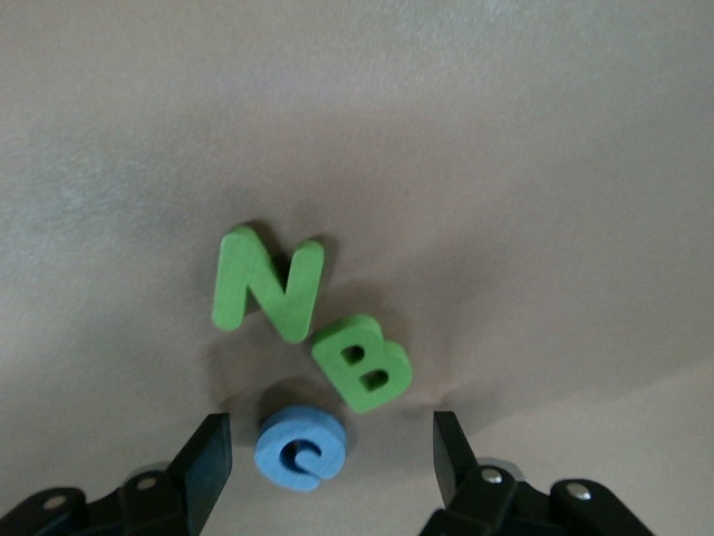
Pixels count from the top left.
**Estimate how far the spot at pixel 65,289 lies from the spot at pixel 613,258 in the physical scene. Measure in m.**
0.172 m

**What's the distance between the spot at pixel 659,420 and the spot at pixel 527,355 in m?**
0.061 m

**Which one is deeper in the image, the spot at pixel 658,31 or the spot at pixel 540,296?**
The spot at pixel 540,296

